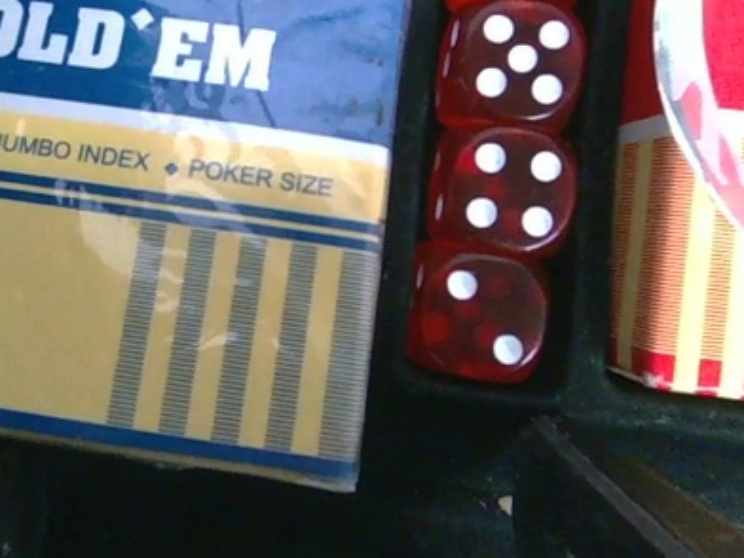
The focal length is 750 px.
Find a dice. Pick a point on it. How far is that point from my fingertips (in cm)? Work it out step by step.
Where the fingertips would meet: at (279, 463), depth: about 9.5 cm
Dice: at (513, 52), depth: about 9.2 cm
Forward = object depth - fingertip depth = 9.2 - 9.5 = -0.3 cm
Right of the fingertips: about 2.9 cm
Down from the fingertips: about -5.2 cm
Straight-line distance = sqrt(forward^2 + right^2 + down^2) = sqrt((-0.3)^2 + 2.9^2 + (-5.2)^2) = 6.0 cm
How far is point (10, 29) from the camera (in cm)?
8.2
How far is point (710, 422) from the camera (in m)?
0.09
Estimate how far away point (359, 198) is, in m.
0.08
